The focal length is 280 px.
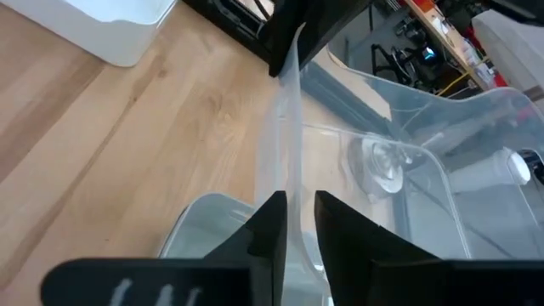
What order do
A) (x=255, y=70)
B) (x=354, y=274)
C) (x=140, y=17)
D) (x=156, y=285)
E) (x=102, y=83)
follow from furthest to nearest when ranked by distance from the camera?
(x=255, y=70) → (x=140, y=17) → (x=102, y=83) → (x=354, y=274) → (x=156, y=285)

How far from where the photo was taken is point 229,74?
1.254ft

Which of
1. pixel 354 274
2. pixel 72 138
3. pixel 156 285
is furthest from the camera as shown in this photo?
pixel 72 138

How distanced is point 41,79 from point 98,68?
5.0 centimetres

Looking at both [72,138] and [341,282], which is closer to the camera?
[341,282]

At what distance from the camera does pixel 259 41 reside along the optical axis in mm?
410

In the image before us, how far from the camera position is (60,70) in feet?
0.842

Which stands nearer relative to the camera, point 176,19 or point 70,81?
point 70,81

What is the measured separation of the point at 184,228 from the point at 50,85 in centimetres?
18.0

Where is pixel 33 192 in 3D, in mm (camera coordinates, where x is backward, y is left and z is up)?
(-214, 189, -29)

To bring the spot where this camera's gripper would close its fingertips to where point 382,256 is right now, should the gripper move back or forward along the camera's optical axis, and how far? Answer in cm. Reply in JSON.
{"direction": "back", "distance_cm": 5.1}

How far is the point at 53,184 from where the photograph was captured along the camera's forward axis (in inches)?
8.75

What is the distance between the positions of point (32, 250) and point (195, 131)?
0.580 feet

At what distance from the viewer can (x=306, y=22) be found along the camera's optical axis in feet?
0.431

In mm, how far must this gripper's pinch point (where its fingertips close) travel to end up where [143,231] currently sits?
197

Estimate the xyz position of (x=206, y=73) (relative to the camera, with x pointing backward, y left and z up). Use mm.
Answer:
(-360, 87, 108)

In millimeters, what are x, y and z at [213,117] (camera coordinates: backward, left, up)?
(-340, 73, 47)

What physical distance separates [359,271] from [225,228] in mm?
236

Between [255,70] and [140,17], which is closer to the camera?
[140,17]

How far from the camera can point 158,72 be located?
31.7 cm

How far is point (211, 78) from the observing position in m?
0.360

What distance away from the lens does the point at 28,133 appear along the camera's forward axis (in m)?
0.226

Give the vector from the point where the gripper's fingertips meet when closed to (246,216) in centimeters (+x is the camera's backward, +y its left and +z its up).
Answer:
(-14.9, 3.6, -3.9)

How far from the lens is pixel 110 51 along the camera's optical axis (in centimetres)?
27.4

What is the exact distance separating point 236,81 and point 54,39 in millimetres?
202

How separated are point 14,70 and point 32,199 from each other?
0.382ft

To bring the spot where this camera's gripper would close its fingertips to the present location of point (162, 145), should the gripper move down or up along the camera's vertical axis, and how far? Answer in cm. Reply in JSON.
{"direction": "up", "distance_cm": 2.9}
